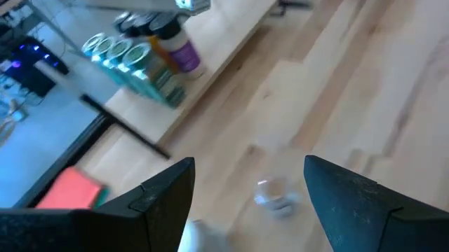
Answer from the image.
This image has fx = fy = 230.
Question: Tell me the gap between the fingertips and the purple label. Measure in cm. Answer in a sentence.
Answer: Right now, the purple label is 31.1 cm from the gripper tips.

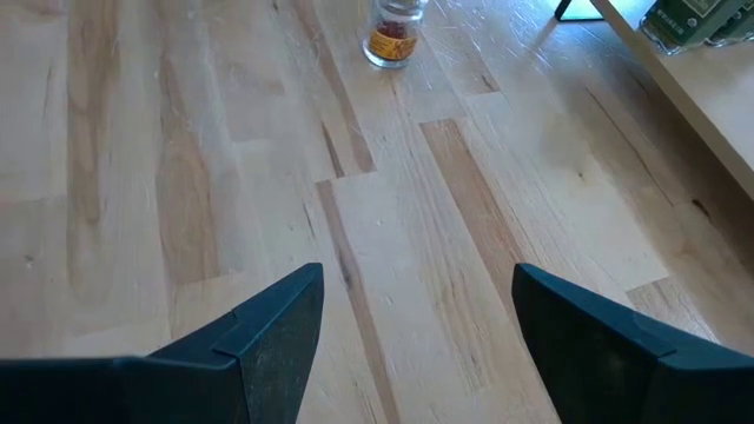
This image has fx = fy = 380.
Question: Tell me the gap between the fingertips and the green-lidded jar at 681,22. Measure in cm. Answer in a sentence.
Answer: Right now, the green-lidded jar at 681,22 is 34.2 cm from the gripper tips.

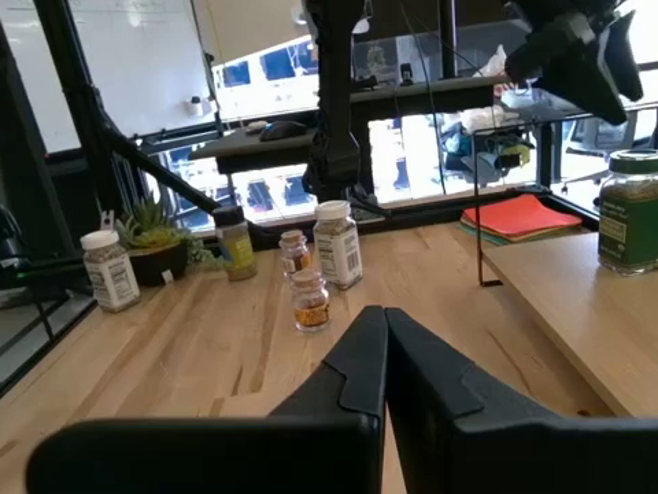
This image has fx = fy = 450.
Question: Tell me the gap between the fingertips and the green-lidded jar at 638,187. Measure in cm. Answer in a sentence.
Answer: Right now, the green-lidded jar at 638,187 is 38.1 cm from the gripper tips.

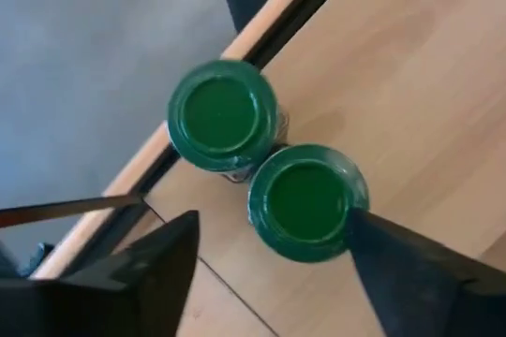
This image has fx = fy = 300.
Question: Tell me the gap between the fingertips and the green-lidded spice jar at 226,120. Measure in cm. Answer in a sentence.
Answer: Right now, the green-lidded spice jar at 226,120 is 4.1 cm from the gripper tips.

